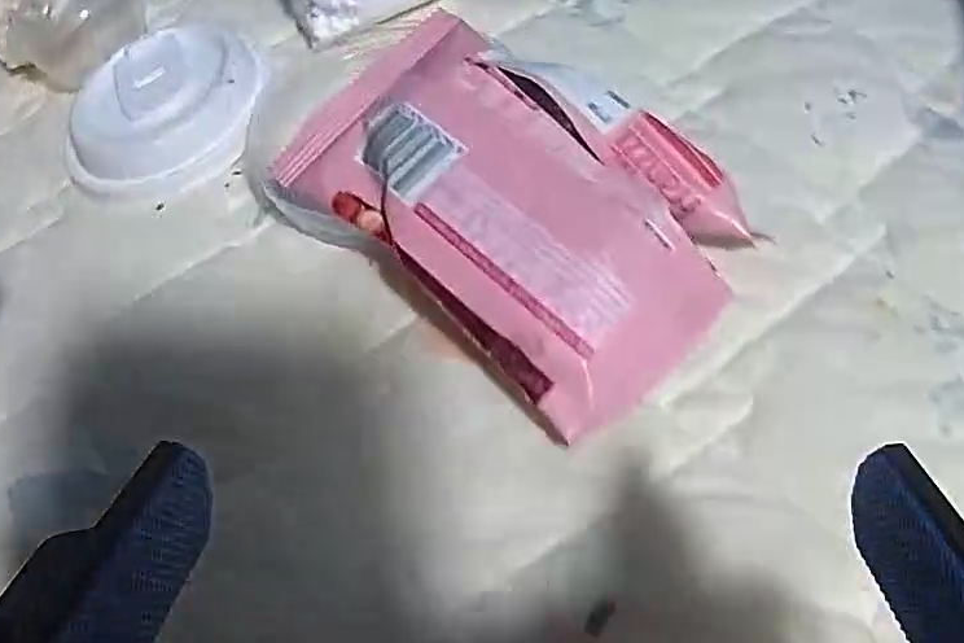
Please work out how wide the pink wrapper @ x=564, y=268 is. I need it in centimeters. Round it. Approximately 6 cm.
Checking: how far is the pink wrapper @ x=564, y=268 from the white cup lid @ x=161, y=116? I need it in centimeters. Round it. It comes to 17 cm.
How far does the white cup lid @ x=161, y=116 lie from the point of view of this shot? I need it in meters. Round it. Roughly 0.27 m.
